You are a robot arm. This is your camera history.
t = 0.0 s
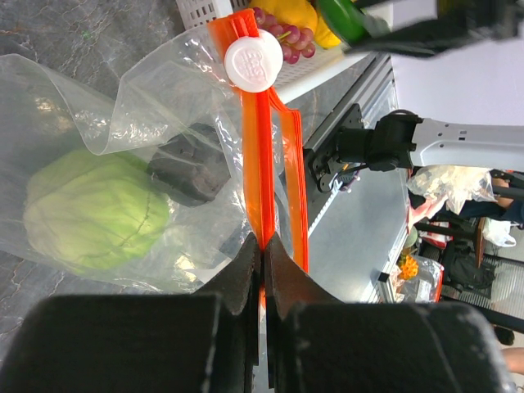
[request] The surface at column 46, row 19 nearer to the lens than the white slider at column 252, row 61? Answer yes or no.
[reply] no
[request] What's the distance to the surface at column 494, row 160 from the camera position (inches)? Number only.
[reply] 17
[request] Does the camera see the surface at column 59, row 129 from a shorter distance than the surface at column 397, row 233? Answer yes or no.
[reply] yes
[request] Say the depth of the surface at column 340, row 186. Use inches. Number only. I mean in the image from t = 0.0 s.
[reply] 26
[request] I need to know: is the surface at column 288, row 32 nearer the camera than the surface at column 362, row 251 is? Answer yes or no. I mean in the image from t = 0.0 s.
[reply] yes
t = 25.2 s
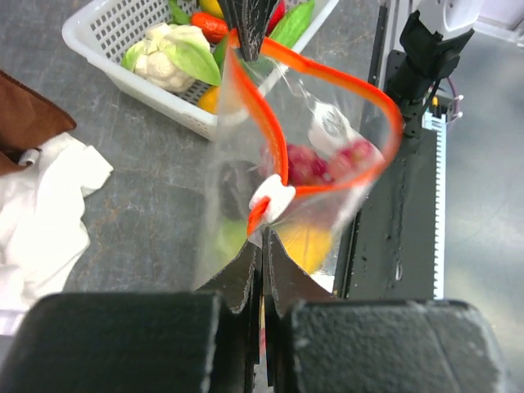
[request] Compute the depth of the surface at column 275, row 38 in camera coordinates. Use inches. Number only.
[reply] 20
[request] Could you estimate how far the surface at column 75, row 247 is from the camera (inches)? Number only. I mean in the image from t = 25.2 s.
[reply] 15
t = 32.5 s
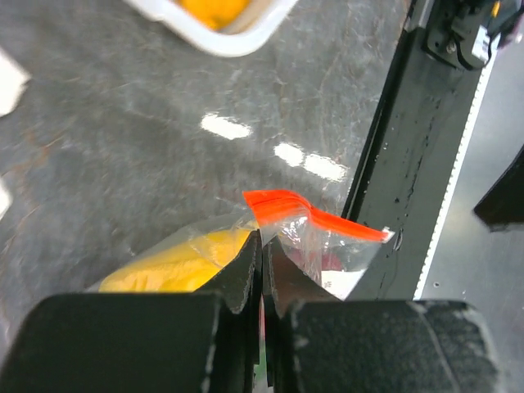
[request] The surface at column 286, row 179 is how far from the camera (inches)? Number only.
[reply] 14
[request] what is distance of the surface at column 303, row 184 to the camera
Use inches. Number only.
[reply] 14
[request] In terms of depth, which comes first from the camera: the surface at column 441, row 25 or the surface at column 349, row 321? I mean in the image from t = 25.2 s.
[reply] surface at column 349, row 321
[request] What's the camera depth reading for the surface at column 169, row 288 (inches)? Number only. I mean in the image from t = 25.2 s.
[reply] 15
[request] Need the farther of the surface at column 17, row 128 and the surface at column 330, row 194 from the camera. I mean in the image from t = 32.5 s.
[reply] surface at column 330, row 194
